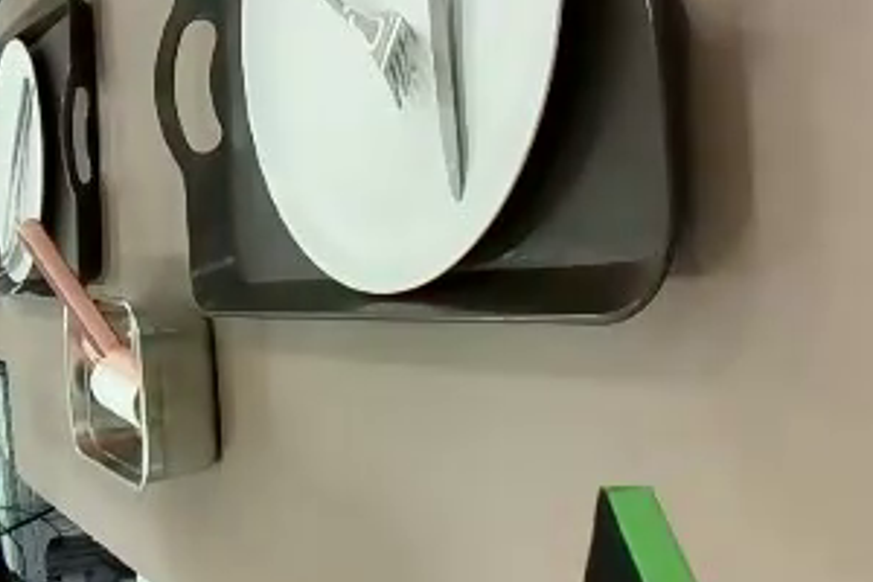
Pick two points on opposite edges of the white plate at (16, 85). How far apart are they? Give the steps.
True size: about 26.9 cm
Edges: (14, 42), (14, 283)
Size in pixels = 283 - 42 = 241 px
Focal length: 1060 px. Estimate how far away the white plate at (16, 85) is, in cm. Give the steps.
Depth = focal length * true size / size in pixels = 1060 * 26.9 / 241 = 118.3 cm
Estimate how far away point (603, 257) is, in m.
0.370
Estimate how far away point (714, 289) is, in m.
0.332
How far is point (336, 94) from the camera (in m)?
0.512
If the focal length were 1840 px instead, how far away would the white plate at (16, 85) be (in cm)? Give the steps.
Depth = focal length * true size / size in pixels = 1840 * 26.9 / 241 = 205.4 cm
